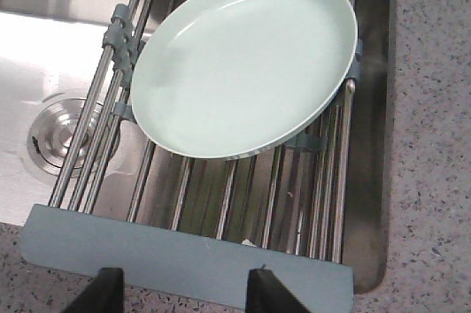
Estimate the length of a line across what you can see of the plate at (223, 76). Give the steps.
Actual size: about 17.5 cm
Edge pixels: (133, 76), (344, 76)
Apparent size = 344 - 133 = 211 px
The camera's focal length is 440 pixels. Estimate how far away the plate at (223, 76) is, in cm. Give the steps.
Distance from the camera = focal length * actual size / apparent size = 440 * 17.5 / 211 = 36.5 cm
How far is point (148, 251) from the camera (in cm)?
24.4
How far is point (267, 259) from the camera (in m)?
0.237
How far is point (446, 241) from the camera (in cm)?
26.5
